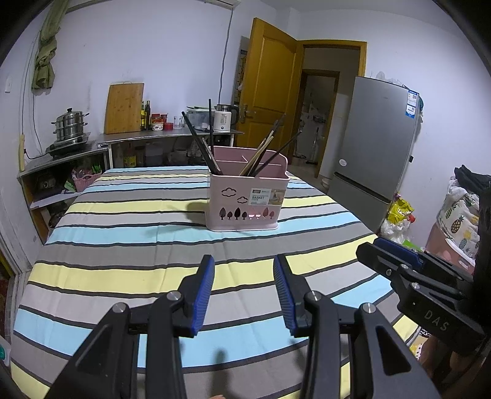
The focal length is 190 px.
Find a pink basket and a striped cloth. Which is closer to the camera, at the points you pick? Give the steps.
Pink basket: at (242, 203), depth: about 33.5 cm
Striped cloth: at (128, 240), depth: about 28.1 cm
Compare the depths: 28.1 < 33.5
Closer: striped cloth
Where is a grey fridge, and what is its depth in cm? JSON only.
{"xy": [376, 151], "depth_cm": 95.7}
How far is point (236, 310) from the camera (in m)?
0.212
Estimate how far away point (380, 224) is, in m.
1.051
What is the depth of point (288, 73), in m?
1.619
